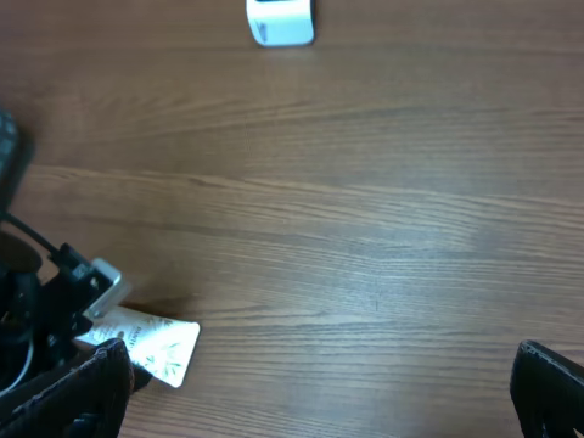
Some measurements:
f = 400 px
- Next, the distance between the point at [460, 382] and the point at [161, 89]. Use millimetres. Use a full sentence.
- A straight line from the point at [460, 382] to the point at [161, 89] would be 573 millimeters long.
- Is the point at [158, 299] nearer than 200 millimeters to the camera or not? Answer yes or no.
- No.
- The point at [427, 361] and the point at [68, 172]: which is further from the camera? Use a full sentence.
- From the camera's viewpoint, the farther of the point at [427, 361] and the point at [68, 172] is the point at [68, 172].
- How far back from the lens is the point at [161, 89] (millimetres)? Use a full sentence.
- The point at [161, 89] is at a depth of 614 millimeters.
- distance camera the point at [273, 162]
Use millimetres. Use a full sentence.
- Relative to the camera, the point at [273, 162] sits at a depth of 541 millimeters.
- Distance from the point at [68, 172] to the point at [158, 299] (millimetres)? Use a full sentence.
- A straight line from the point at [158, 299] to the point at [68, 172] would be 253 millimeters long.
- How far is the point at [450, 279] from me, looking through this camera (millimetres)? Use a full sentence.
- The picture puts the point at [450, 279] at a depth of 450 millimeters.
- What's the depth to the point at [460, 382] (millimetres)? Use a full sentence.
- The point at [460, 382] lies at roughly 422 millimeters from the camera.
